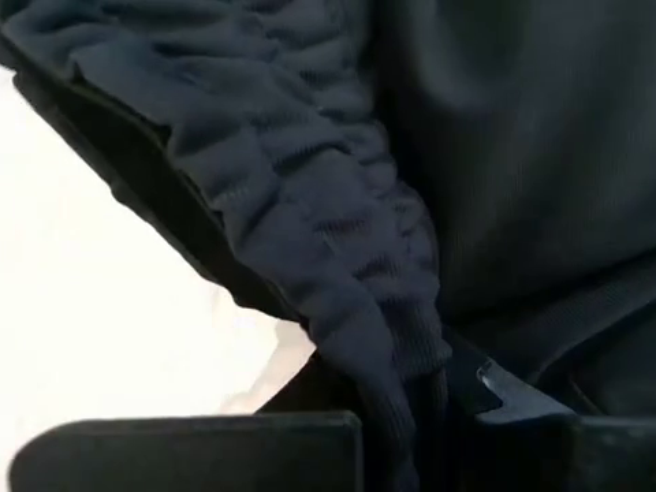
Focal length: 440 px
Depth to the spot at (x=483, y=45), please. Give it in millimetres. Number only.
100
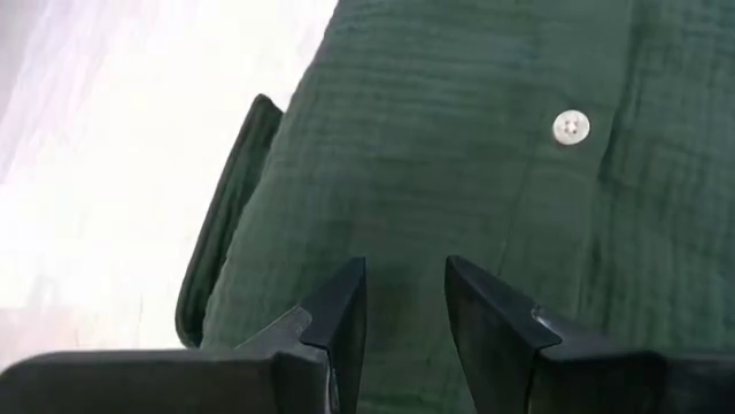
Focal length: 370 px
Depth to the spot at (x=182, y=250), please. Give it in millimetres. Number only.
194
